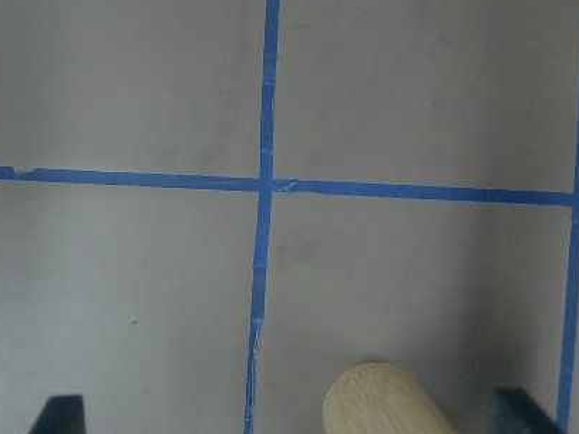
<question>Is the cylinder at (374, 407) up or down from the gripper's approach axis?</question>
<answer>Down.</answer>
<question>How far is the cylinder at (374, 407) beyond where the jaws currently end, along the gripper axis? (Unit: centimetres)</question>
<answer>About 25.4 cm.</answer>
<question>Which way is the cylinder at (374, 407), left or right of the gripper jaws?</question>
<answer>Right.</answer>
